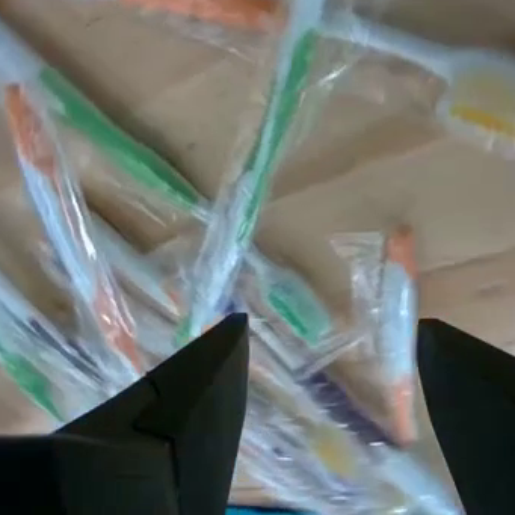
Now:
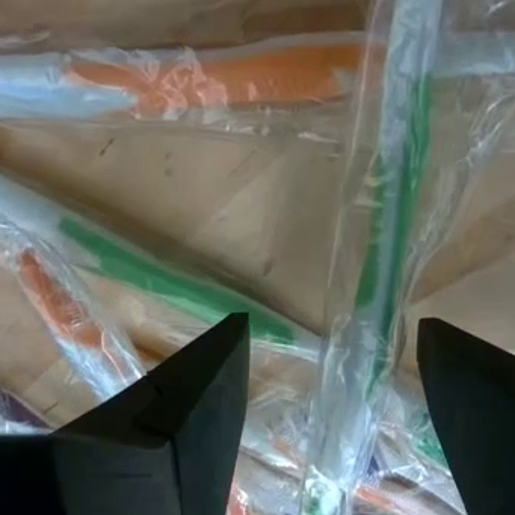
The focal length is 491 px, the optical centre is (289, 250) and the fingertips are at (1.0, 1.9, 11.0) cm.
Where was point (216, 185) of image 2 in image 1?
[166, 73]
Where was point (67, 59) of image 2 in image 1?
out of view
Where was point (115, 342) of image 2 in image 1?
[65, 172]
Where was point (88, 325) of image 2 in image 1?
[47, 153]
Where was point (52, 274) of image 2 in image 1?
[30, 106]
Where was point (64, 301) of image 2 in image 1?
[33, 129]
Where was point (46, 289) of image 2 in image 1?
[22, 115]
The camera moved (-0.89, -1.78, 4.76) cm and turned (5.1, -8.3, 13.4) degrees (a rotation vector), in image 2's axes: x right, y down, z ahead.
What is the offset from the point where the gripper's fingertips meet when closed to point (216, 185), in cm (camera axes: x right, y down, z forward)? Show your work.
Same point in image 1: (166, 73)
Lens distortion: small
Without the rotation = (166, 73) rotated by (-5.1, 8.3, -13.4) degrees = (211, 148)
Parallax in y = 148 - 185 = -37 px
Pixels from centre = 148 - 250 = -102 px
Depth = (focal length * move down - pixels from centre * move ahead) / parallax = (491 * (-1.78) - (-102) * 4.76) / (-37) = (-873.98 - (-485.52)) / (-37) = -388.46 / (-37) = 10.5 cm
Right of the camera = (x - centre x) * depth / focal length = (216 - 289) * 10.5 / 491 = -1.6 cm
Down from the camera = (y - centre y) * depth / focal length = (185 - 250) * 10.5 / 491 = -1.4 cm
From the fingertips = (right, down, depth) - fingertips = (-1.6, -1.4, 10.5) - (1.0, 1.9, 11.0) = (-2.6, -3.3, -0.5) cm
If I closed now, would that point be between the fingertips? no
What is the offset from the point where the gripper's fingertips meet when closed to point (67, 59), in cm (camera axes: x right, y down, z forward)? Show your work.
Same point in image 1: out of view, so can't triangulate
Depth ≈ 9.3 cm
Right of the camera = (x - centre x) * depth / focal length = (67 - 289) * 9.3 / 491 = -4.2 cm
Down from the camera = (y - centre y) * depth / focal length = (59 - 250) * 9.3 / 491 = -3.6 cm
From the fingertips = (right, down, depth) - fingertips = (-4.2, -3.6, 9.3) - (1.0, 1.9, 11.0) = (-5.2, -5.5, -1.7) cm
If I closed now, would that point be between the fingertips? no
